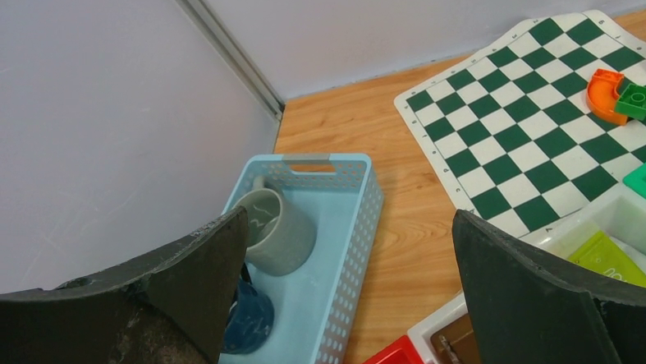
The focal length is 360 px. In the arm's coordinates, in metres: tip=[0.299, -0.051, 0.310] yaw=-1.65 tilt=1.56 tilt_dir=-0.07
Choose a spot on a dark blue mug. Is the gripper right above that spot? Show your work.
Dark blue mug: at (249, 318)
Where the gripper would land: (449, 341)
Offset right in the picture ~ -0.227 m
Offset up in the picture ~ 0.045 m
Picture right, in the arm's axes = (cos(yaw), sin(yaw)) = (cos(-1.65), sin(-1.65)) = (-0.079, -0.997)
Picture up, in the arm's axes = (-sin(yaw), cos(yaw)) = (0.997, -0.079)
Move = offset right * picture right + offset up * picture up = -0.227 * (-0.079, -0.997) + 0.045 * (0.997, -0.079) = (0.063, 0.223) m
Target = tip + move = (0.299, -0.051) + (0.063, 0.223) = (0.362, 0.172) m
Distance to move = sqrt(0.063**2 + 0.223**2) = 0.232 m
Lined up (within 0.02 m)? 0.232 >= 0.02, so no
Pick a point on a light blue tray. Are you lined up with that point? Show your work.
Light blue tray: at (315, 294)
Where the gripper would land: (449, 341)
Offset right in the picture ~ -0.171 m
Offset up in the picture ~ 0.085 m
Picture right, in the arm's axes = (cos(yaw), sin(yaw)) = (cos(-1.65), sin(-1.65)) = (-0.079, -0.997)
Picture up, in the arm's axes = (-sin(yaw), cos(yaw)) = (0.997, -0.079)
Move = offset right * picture right + offset up * picture up = -0.171 * (-0.079, -0.997) + 0.085 * (0.997, -0.079) = (0.098, 0.164) m
Target = tip + move = (0.299, -0.051) + (0.098, 0.164) = (0.397, 0.113) m
Distance to move = sqrt(0.098**2 + 0.164**2) = 0.191 m
Lined up (within 0.02 m)? 0.191 >= 0.02, so no
